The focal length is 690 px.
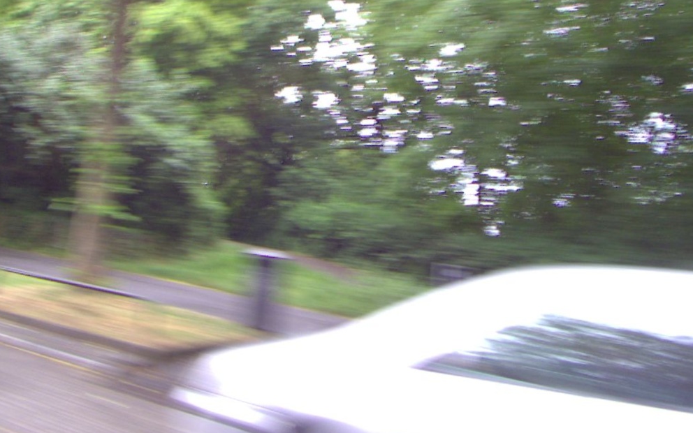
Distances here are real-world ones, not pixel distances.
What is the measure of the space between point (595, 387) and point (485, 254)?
11424 mm

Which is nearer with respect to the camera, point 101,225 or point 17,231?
point 101,225

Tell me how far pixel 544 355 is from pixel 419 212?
53.3 ft

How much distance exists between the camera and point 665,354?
2.82 metres

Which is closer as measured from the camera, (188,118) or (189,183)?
(189,183)

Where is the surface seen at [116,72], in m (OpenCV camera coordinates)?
(-3.11, -1.86, 9.17)

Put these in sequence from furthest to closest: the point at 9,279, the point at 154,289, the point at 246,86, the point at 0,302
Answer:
the point at 246,86
the point at 154,289
the point at 9,279
the point at 0,302

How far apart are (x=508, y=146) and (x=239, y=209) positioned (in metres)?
19.9

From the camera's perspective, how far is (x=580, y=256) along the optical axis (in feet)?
46.0

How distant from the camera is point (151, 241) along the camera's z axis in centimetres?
1632

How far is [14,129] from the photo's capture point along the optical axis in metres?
17.6

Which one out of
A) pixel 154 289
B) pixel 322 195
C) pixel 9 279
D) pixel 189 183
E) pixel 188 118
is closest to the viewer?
pixel 9 279

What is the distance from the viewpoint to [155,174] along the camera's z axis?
1606cm

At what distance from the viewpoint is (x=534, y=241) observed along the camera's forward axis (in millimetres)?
15185

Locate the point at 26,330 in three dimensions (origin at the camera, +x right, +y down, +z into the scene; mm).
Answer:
(-3713, 1272, 7710)

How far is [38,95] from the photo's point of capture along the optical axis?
1814cm

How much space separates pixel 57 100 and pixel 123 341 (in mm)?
12839

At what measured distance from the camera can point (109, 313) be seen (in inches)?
338

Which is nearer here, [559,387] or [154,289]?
[559,387]

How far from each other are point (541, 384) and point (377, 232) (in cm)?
1427

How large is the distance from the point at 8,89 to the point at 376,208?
1031 centimetres

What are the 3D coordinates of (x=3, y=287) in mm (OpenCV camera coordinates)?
(-4913, 970, 9511)

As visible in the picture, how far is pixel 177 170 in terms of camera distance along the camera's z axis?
16.3m
